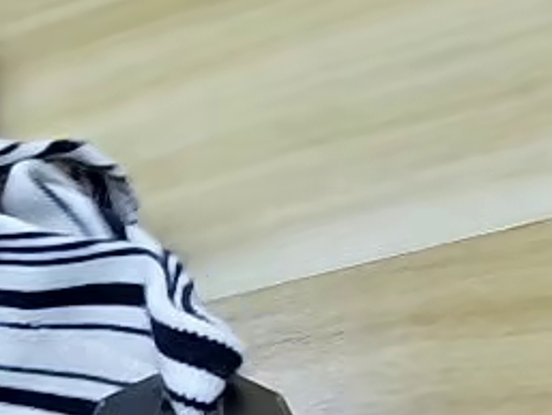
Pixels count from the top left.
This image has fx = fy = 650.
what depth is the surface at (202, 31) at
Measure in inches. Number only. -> 7.0
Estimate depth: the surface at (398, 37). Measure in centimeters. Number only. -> 16.6
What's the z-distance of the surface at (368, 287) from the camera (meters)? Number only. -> 0.130
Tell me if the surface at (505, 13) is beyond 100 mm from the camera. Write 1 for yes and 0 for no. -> 1
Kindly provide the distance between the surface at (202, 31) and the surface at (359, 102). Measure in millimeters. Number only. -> 48
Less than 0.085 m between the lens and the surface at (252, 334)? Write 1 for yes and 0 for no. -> 0
